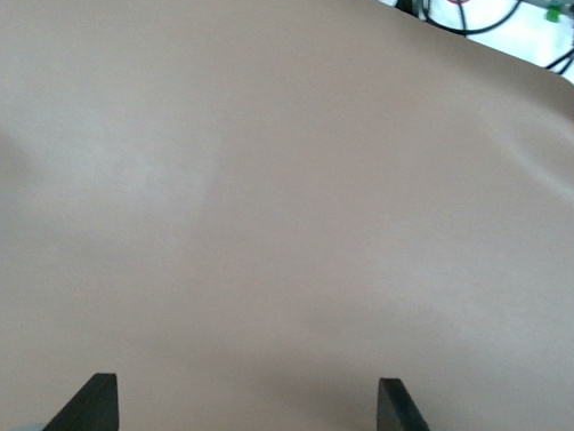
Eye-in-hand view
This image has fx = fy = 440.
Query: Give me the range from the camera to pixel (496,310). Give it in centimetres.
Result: 52.8 centimetres.
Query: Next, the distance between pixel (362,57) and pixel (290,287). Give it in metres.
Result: 0.284 metres.
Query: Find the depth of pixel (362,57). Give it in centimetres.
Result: 53.3 centimetres.
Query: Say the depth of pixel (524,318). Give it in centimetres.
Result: 52.9 centimetres.
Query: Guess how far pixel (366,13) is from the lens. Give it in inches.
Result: 21.1 inches.
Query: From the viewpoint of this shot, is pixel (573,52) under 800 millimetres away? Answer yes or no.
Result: Yes.
